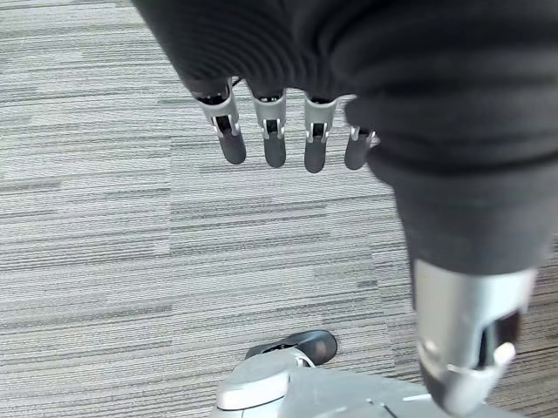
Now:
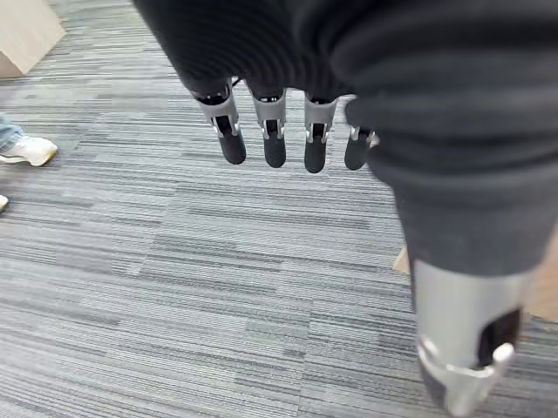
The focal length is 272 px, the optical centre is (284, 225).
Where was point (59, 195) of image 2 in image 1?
out of view
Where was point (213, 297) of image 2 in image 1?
[268, 254]
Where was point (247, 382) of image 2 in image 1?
[334, 319]
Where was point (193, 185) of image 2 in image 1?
[189, 138]
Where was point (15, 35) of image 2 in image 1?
out of view
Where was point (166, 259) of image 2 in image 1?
[196, 228]
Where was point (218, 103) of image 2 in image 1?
on the gripper
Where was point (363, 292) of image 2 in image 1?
hidden
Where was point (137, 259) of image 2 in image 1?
[159, 235]
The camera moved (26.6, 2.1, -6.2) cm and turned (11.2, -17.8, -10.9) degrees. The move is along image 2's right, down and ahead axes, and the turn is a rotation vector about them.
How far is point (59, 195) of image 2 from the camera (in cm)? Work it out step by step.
In image 1: out of view, so can't triangulate
Estimated depth: about 79.5 cm
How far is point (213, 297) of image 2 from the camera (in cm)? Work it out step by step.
In image 1: (268, 254)
Lens distortion: small
Corrected for the turn = (268, 254) rotated by (-11.2, 17.8, 10.9) degrees = (344, 316)
Shift in x = 344 - 213 = 131 px
Pixels from centre = 344 - 284 = 60 px
Depth = (focal length * move right - pixels from centre * move ahead) / shift = (272 * 26.6 - 60 * (-6.2)) / 131 = (7235.2 - (-372)) / 131 = 7607.2 / 131 = 58.1 cm
